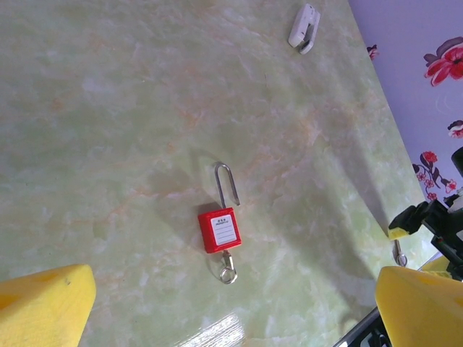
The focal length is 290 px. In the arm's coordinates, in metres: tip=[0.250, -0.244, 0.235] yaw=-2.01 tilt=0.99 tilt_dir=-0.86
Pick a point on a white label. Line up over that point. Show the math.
White label: at (222, 224)
Where the gripper would land: (113, 271)
Offset right in the picture ~ 0.106 m
Offset up in the picture ~ 0.053 m
Picture right, in the arm's axes = (cos(yaw), sin(yaw)) = (cos(-2.01), sin(-2.01)) = (-0.425, -0.905)
Picture up, in the arm's axes = (-sin(yaw), cos(yaw)) = (0.905, -0.425)
Move = offset right * picture right + offset up * picture up = 0.106 * (-0.425, -0.905) + 0.053 * (0.905, -0.425) = (0.003, -0.118) m
New position = tip + move = (0.250, -0.244) + (0.003, -0.118) = (0.253, -0.362) m
Length of the move = sqrt(0.003**2 + (-0.118)**2) = 0.118 m
Lined up already (within 0.02 m)? 0.118 >= 0.02, so no
